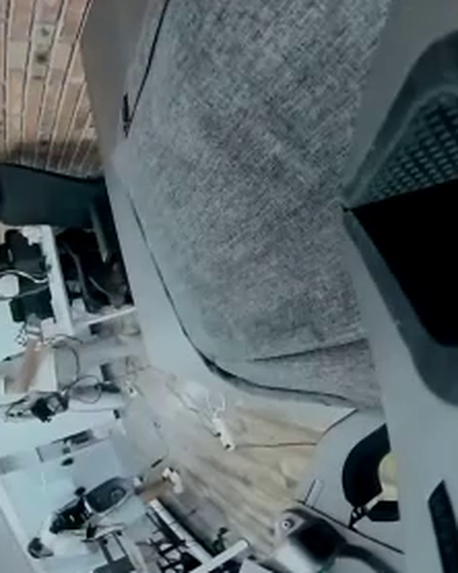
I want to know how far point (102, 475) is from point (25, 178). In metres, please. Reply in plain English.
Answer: About 5.20 m apart.
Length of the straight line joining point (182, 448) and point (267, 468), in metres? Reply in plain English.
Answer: About 1.24 m apart.
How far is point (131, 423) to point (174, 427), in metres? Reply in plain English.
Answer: About 1.64 m, straight-line.
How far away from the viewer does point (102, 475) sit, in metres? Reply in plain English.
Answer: Roughly 4.68 m from the viewpoint.
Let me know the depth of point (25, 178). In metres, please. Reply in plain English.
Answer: About 1.00 m from the camera.
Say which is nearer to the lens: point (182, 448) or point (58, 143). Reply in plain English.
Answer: Point (58, 143) is nearer.
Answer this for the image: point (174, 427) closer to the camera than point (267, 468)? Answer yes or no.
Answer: no
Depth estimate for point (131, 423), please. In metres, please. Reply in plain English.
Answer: 4.13 m from the camera.
